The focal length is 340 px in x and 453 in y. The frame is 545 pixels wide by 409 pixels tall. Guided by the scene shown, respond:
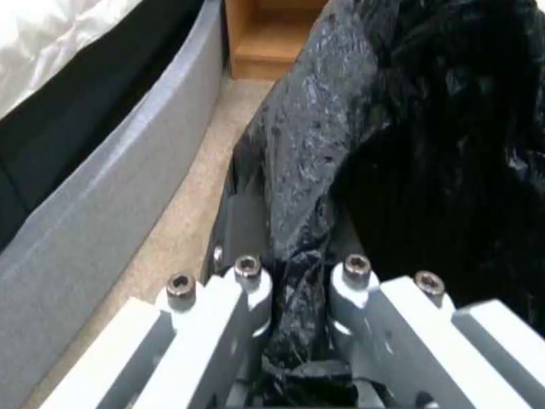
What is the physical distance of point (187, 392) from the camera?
0.06 m

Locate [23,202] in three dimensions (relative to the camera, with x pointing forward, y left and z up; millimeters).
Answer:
(463, 366, 2)

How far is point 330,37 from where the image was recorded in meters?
0.12

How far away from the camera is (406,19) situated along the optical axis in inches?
5.15

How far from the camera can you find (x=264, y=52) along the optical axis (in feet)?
3.32

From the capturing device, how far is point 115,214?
0.60 meters

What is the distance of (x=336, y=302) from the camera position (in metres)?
0.09

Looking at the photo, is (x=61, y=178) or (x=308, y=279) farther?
(x=61, y=178)

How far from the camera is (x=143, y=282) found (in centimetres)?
63.3

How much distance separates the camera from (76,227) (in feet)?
1.70

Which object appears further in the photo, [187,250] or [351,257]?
[187,250]

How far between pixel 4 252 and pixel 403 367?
1.796ft

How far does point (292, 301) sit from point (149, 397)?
1.71 inches

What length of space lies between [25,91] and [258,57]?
2.299 feet

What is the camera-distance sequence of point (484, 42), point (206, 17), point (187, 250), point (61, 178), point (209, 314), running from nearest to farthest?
point (209, 314)
point (484, 42)
point (61, 178)
point (187, 250)
point (206, 17)

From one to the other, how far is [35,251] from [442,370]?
55.0 centimetres

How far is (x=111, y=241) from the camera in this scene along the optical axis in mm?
598

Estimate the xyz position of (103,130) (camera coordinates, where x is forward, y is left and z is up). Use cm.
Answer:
(58.4, 30.8, 10.1)

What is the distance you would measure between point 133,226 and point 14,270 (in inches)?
8.79

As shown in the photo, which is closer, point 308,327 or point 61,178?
point 308,327

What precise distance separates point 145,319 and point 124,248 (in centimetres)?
61.5

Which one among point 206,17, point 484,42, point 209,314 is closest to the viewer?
point 209,314

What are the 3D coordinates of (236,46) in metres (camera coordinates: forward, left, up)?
(1.030, 0.112, 0.372)
